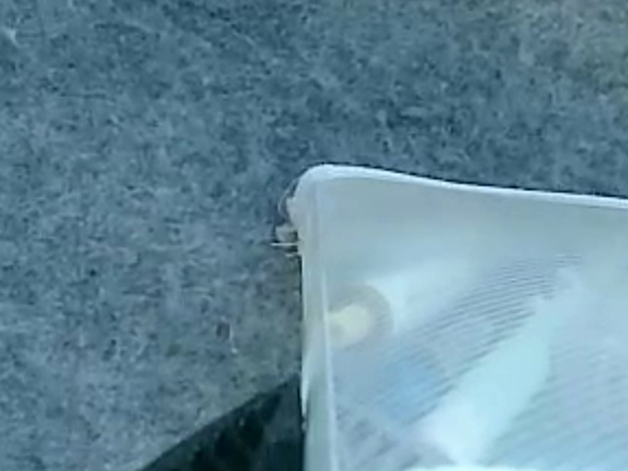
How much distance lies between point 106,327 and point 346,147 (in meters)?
0.083

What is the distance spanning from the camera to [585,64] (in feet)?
0.925

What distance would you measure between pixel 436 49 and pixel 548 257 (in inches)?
2.81

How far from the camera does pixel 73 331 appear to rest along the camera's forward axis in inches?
10.66

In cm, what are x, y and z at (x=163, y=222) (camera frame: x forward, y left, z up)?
(27.5, 4.2, 0.4)

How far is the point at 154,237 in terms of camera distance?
0.901 feet

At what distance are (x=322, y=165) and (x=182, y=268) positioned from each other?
48 mm

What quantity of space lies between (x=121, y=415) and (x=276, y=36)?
11.4 centimetres

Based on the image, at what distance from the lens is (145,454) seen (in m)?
0.266

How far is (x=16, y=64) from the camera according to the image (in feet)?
0.925

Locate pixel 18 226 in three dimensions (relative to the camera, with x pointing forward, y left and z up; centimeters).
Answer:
(27.5, 8.2, 0.2)

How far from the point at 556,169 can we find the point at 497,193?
0.019m

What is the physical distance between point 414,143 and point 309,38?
4.2 cm

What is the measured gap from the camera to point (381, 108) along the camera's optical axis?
11.02 inches

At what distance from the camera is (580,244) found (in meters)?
0.258

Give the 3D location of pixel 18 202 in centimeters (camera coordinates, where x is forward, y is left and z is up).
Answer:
(27.6, 8.2, 0.9)

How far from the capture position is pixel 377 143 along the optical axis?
0.914 feet

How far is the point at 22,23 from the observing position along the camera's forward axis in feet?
0.931
